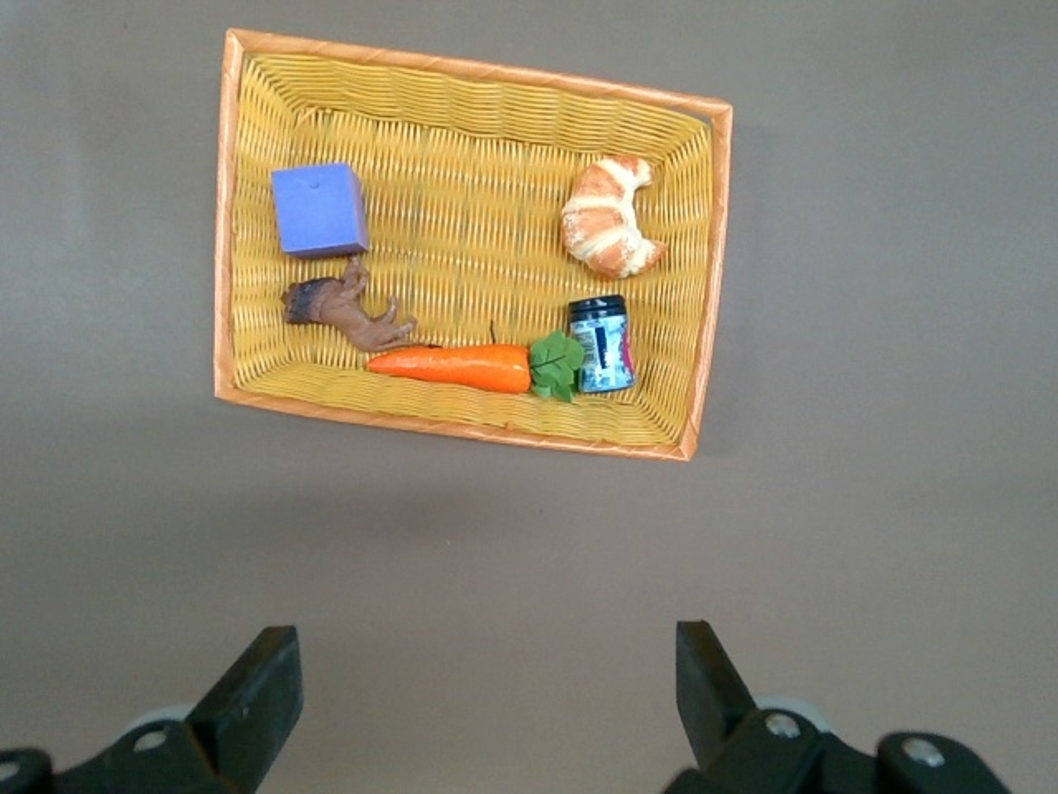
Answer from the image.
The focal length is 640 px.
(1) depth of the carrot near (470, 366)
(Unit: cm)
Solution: Maybe 54.5 centimeters.
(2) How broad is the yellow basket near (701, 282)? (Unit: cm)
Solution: My estimate is 39.6 centimeters.
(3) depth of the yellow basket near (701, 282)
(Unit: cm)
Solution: Roughly 51.9 centimeters from the viewpoint.
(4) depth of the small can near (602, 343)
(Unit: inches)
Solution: 20.8 inches.
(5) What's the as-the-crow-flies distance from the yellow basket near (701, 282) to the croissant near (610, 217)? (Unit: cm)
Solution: 9.0 centimeters or so.
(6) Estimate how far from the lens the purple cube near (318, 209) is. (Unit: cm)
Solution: 49.8 centimeters from the camera.
